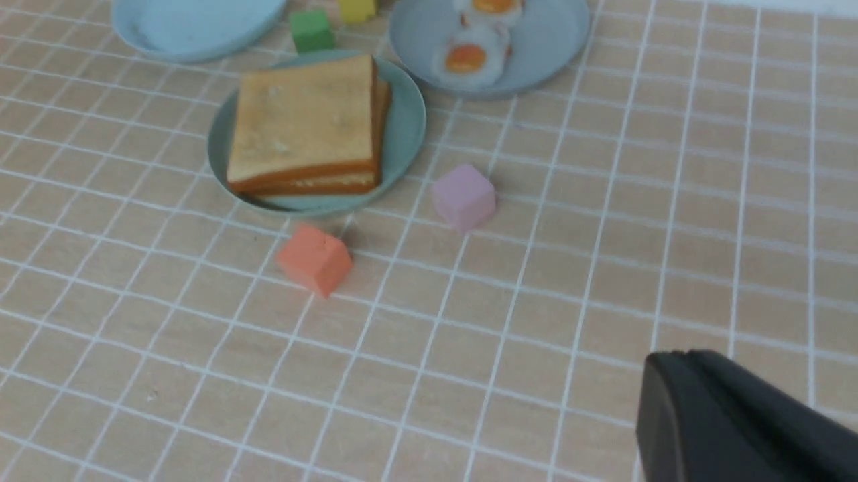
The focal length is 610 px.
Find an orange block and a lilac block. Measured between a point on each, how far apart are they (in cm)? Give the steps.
Orange block: at (314, 260), depth ≈ 43.0 cm
Lilac block: at (463, 189), depth ≈ 44.9 cm
Offset across the image ≈ 11.8 cm
Depth offset = 44.9 - 43.0 = 1.9 cm
Total distance = √(offset across the image² + depth offset²) = √(11.8² + 1.9²) = 12.0 cm
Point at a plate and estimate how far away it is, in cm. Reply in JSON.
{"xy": [406, 114], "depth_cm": 53.0}
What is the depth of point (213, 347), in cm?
43.9
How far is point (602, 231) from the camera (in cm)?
45.6
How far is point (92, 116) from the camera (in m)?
0.581
